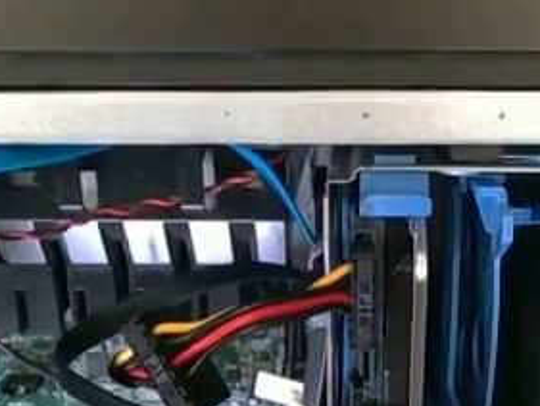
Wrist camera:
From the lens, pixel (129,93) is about 16.2 cm away.
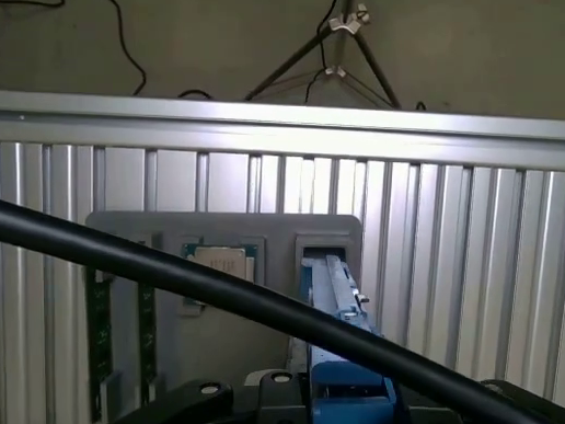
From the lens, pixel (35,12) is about 120.8 cm away.
